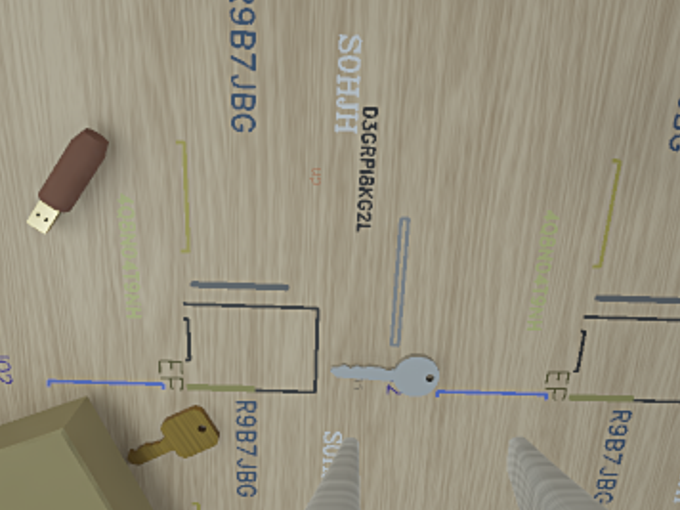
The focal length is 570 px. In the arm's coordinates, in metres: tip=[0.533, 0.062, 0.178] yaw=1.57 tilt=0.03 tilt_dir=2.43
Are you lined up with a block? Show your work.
Block: pixel (67, 507)
Where the gripper would land: (388, 271)
Offset right in the picture ≈ -0.139 m
Offset up in the picture ≈ -0.096 m
Picture right, in the arm's axes = (cos(yaw), sin(yaw)) = (cos(1.57), sin(1.57)) = (0.001, 1.000)
Picture up, in the arm's axes = (-sin(yaw), cos(yaw)) = (-1.000, 0.001)
Move = offset right × picture right + offset up × picture up = -0.139 × (0.001, 1.000) + (-0.096) × (-1.000, 0.001) = (0.096, -0.139) m
Target = tip + move = (0.533, 0.062) + (0.096, -0.139) = (0.629, -0.077) m
Distance to move = √(0.096² + (-0.139)²) = 0.169 m
Lined up (within 0.02 m)? 0.169 ≥ 0.02, so no
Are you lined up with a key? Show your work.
Key: pixel (403, 373)
Where the gripper would land: (388, 271)
Offset right in the picture ≈ 0.008 m
Offset up in the picture ≈ -0.048 m
Picture right, in the arm's axes = (cos(yaw), sin(yaw)) = (cos(1.57), sin(1.57)) = (0.001, 1.000)
Picture up, in the arm's axes = (-sin(yaw), cos(yaw)) = (-1.000, 0.001)
Move = offset right × picture right + offset up × picture up = 0.008 × (0.001, 1.000) + (-0.048) × (-1.000, 0.001) = (0.048, 0.008) m
Target = tip + move = (0.533, 0.062) + (0.048, 0.008) = (0.581, 0.070) m
Distance to move = √(0.048² + 0.008²) = 0.049 m
Lined up (within 0.02 m)? 0.049 ≥ 0.02, so no
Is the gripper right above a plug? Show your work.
Plug: pixel (69, 178)
Where the gripper would land: (388, 271)
Offset right in the picture ≈ -0.123 m
Offset up in the picture ≈ 0.044 m
Picture right, in the arm's axes = (cos(yaw), sin(yaw)) = (cos(1.57), sin(1.57)) = (0.001, 1.000)
Picture up, in the arm's axes = (-sin(yaw), cos(yaw)) = (-1.000, 0.001)
Move = offset right × picture right + offset up × picture up = -0.123 × (0.001, 1.000) + 0.044 × (-1.000, 0.001) = (-0.044, -0.123) m
Target = tip + move = (0.533, 0.062) + (-0.044, -0.123) = (0.489, -0.061) m
Distance to move = √((-0.044)² + (-0.123)²) = 0.131 m
Lined up (within 0.02 m)? 0.131 ≥ 0.02, so no
